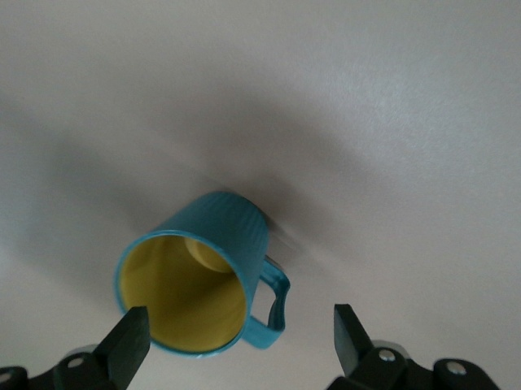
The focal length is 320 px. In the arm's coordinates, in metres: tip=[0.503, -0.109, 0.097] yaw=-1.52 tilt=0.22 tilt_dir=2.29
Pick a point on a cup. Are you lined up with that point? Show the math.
Cup: at (194, 270)
Where the gripper would land: (246, 297)
Error right in the picture ≈ -0.059 m
Error up in the picture ≈ -0.024 m (measured in the arm's xy plane; from this camera angle, the point appears above the landing spot)
Picture right, in the arm's axes = (cos(yaw), sin(yaw)) = (cos(-1.52), sin(-1.52)) = (0.051, -0.999)
Picture up, in the arm's axes = (-sin(yaw), cos(yaw)) = (0.999, 0.051)
Move = error right × picture right + error up × picture up = -0.059 × (0.051, -0.999) + (-0.024) × (0.999, 0.051) = (-0.027, 0.058) m
Target = tip + move = (0.503, -0.109) + (-0.027, 0.058) = (0.476, -0.051) m
Distance to move = √((-0.027)² + 0.058²) = 0.064 m
Lined up (within 0.02 m)? 0.064 ≥ 0.02, so no
